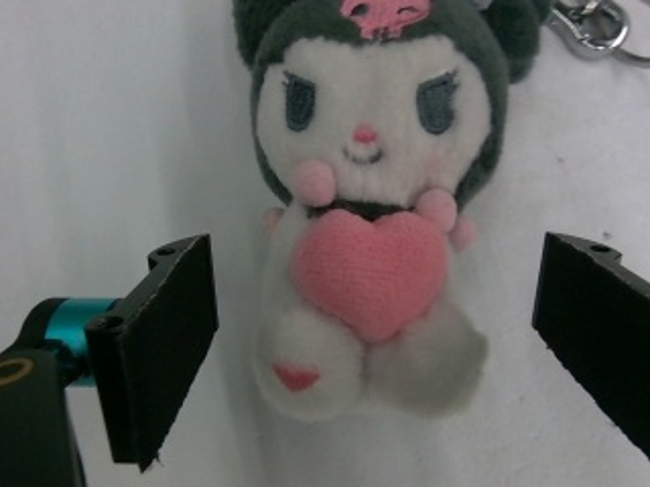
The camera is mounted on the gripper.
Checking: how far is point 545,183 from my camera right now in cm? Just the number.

13.7

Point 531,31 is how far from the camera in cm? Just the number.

11.1

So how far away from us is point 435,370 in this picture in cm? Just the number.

8.4

